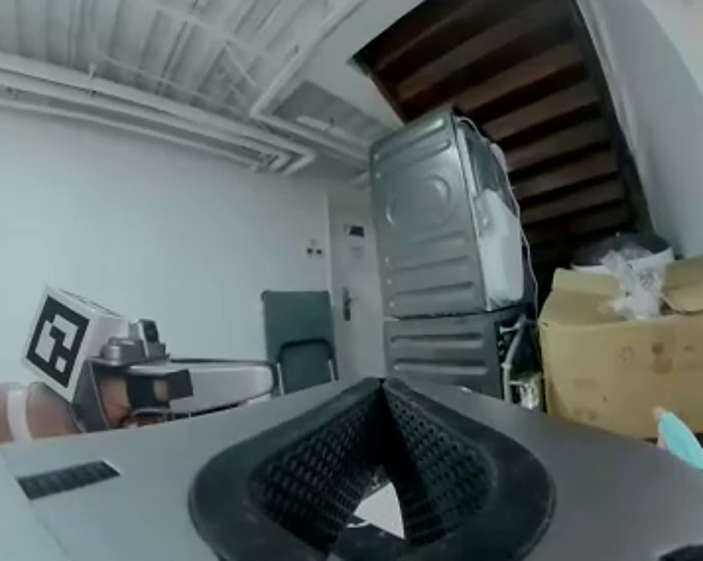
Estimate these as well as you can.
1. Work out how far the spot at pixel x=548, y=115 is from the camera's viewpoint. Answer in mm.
The spot at pixel x=548, y=115 appears at a camera distance of 1423 mm.
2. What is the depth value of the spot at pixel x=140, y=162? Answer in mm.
Relative to the camera, the spot at pixel x=140, y=162 sits at a depth of 1975 mm.
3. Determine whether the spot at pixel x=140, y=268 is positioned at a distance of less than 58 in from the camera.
no
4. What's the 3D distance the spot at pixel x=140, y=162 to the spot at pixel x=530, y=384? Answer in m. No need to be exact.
As the crow flies, the spot at pixel x=140, y=162 to the spot at pixel x=530, y=384 is 2.70 m.
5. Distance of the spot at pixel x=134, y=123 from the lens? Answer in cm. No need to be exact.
The camera is separated from the spot at pixel x=134, y=123 by 185 cm.
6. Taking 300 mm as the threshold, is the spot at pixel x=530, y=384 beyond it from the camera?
yes
